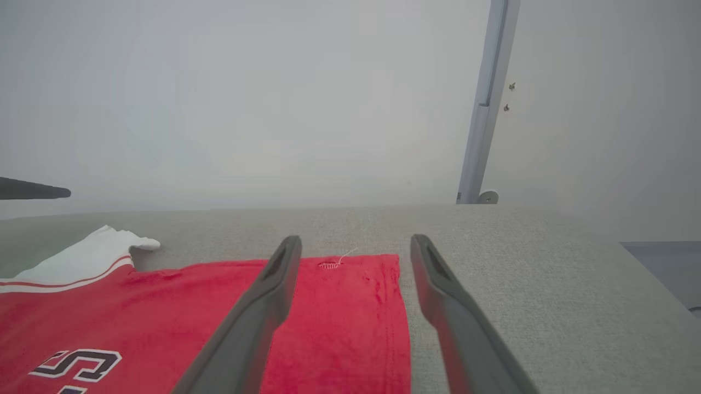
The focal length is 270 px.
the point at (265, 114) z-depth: 50.2cm
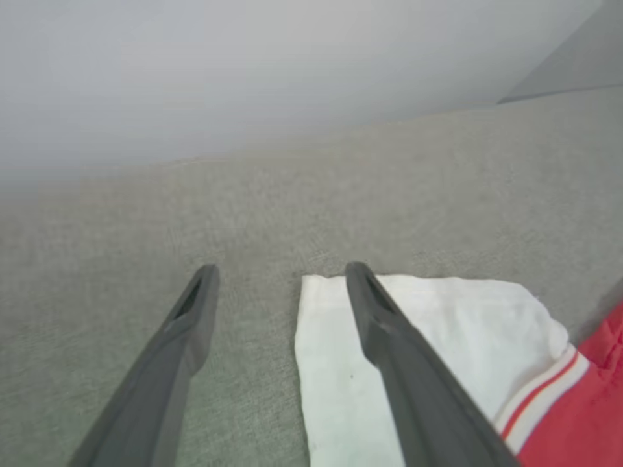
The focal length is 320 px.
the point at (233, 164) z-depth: 22.1cm
